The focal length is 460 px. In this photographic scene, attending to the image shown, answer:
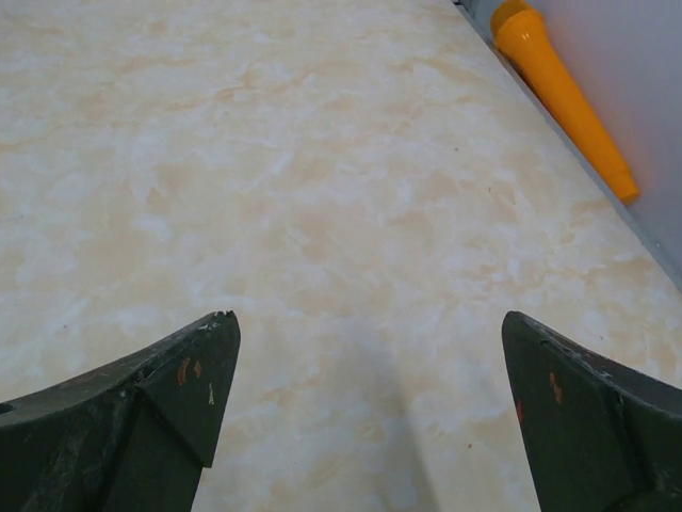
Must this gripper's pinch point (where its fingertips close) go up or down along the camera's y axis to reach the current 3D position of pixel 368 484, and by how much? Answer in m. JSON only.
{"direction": "down", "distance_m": 0.077}

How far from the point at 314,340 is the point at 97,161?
7.02 inches

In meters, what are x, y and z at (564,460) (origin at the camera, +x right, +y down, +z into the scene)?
(0.050, 0.045, 0.097)

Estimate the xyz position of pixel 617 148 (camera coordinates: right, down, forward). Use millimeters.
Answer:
(230, -89, 364)

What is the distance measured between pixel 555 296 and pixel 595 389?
0.19 meters

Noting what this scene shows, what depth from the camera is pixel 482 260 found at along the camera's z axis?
271mm

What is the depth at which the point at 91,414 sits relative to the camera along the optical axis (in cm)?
7.7

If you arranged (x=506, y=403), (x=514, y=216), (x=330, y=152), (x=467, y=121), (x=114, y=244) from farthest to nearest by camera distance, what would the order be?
(x=467, y=121) > (x=330, y=152) > (x=514, y=216) > (x=114, y=244) > (x=506, y=403)

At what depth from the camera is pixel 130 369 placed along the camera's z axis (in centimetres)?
9.7

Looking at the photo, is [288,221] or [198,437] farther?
[288,221]

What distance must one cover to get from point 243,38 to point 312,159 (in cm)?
15.0

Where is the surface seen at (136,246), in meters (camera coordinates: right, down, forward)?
(-0.110, -0.005, 0.258)

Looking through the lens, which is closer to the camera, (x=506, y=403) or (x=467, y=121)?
(x=506, y=403)

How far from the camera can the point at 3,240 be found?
25.5cm

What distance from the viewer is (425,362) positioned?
0.23 m

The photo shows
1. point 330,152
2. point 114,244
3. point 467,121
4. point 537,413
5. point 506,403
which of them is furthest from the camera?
point 467,121

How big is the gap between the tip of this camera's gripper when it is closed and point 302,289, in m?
0.11

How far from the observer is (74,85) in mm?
333

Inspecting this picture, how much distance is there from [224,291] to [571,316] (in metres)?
0.19

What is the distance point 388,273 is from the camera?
0.855 ft

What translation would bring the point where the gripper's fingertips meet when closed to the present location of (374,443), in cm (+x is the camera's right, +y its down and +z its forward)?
(0.7, 6.3, 5.8)

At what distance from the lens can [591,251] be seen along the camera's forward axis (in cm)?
28.1

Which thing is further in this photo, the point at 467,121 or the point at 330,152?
the point at 467,121

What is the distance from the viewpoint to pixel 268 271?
255mm

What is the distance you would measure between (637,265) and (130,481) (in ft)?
0.98

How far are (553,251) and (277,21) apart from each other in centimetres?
30.3

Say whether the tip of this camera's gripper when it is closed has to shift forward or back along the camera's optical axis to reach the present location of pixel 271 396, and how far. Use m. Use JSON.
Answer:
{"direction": "forward", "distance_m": 0.068}
